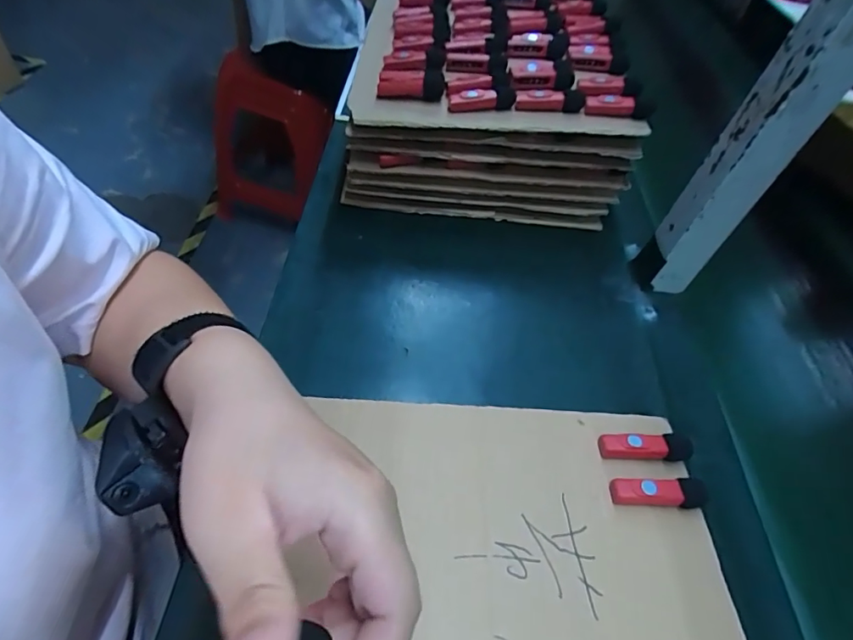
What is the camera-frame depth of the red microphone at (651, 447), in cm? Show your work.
Opposite edges: (598, 447), (693, 447)
Physical size across the line of sight ≈ 6.9 cm
Size in pixels = 693 − 598 = 95 px
Focal length ≈ 480 px
Distance from the camera = focal length × physical size / size in pixels = 480 × 6.9 / 95 = 34.9 cm
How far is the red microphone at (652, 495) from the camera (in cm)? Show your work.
Opposite edges: (610, 493), (706, 493)
Physical size across the line of sight ≈ 6.5 cm
Size in pixels = 706 − 610 = 96 px
Distance from the camera = focal length × physical size / size in pixels = 480 × 6.5 / 96 = 32.5 cm
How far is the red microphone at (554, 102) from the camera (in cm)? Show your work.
Opposite edges: (515, 100), (585, 101)
Physical size across the line of sight ≈ 6.8 cm
Size in pixels = √((585 − 515)² + (101 − 100)²) = 70 px
Distance from the camera = focal length × physical size / size in pixels = 480 × 6.8 / 70 = 46.6 cm
